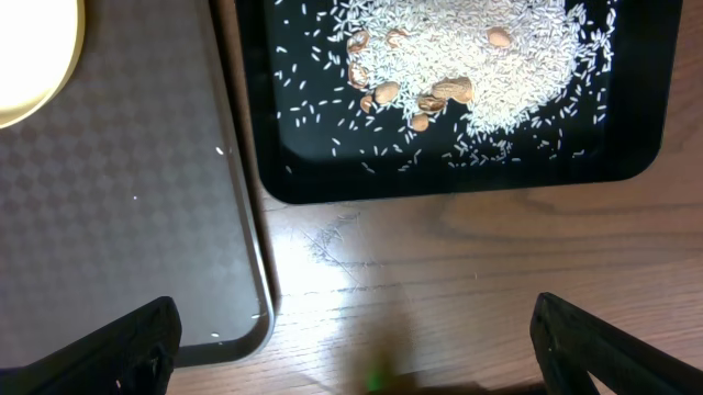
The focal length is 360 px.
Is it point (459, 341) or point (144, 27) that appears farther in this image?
point (459, 341)

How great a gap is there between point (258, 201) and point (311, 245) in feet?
0.18

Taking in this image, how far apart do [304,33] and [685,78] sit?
0.945 feet

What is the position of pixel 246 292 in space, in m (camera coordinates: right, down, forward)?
(-0.087, 0.083, 0.306)

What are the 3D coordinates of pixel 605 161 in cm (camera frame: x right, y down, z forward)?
(19.8, -2.6, 27.2)

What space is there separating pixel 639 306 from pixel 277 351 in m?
0.33

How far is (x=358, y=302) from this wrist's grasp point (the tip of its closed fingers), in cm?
22.6

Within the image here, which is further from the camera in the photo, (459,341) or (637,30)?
(459,341)

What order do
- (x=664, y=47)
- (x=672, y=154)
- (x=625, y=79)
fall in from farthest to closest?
1. (x=672, y=154)
2. (x=625, y=79)
3. (x=664, y=47)

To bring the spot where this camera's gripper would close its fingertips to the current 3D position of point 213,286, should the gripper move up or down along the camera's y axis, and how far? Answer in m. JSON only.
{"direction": "down", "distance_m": 0.043}

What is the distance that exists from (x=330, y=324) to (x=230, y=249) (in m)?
0.11

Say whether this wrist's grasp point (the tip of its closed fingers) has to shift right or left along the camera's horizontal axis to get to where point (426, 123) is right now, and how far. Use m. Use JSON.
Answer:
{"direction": "right", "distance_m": 0.060}

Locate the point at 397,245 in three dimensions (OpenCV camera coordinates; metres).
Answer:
(0.041, 0.042, 0.299)

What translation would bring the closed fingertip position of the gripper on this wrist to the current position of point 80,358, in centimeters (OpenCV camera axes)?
(-4.8, -0.6, -3.1)

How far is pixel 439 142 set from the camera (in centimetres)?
27.4

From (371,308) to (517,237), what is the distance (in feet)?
0.46

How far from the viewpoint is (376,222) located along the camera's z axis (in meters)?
0.29

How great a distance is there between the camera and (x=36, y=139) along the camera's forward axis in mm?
270

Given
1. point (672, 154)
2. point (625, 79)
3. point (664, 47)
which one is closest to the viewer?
point (664, 47)

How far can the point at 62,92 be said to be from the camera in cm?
26.2

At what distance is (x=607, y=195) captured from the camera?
0.954ft

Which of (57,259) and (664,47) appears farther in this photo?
(57,259)

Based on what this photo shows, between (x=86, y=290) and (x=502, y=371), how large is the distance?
38.1 centimetres

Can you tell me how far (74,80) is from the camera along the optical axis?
0.26 metres

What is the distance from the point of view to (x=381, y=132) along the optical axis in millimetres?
272

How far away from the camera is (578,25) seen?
0.25m

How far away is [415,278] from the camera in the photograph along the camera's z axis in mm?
308
